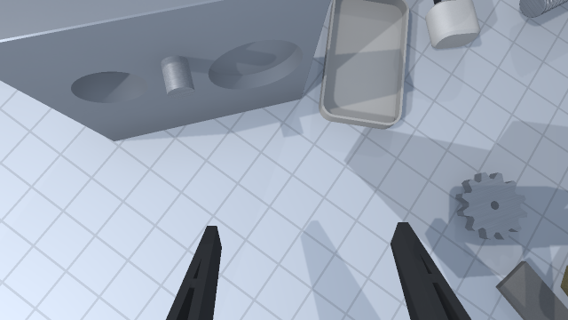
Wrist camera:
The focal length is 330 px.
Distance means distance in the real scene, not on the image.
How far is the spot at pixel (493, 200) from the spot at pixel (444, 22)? 12.1 cm
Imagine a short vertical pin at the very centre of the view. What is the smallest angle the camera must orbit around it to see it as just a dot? 11 degrees
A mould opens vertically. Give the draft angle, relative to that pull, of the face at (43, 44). 0 degrees
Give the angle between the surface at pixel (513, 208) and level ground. 0 degrees
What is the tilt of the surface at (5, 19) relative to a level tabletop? 0 degrees
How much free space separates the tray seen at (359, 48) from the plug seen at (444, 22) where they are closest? 1.3 cm
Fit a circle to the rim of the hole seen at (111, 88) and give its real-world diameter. 3.1 cm
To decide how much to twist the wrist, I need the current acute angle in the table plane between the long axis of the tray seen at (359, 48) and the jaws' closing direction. 81 degrees
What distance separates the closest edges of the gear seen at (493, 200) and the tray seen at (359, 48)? 6.0 cm
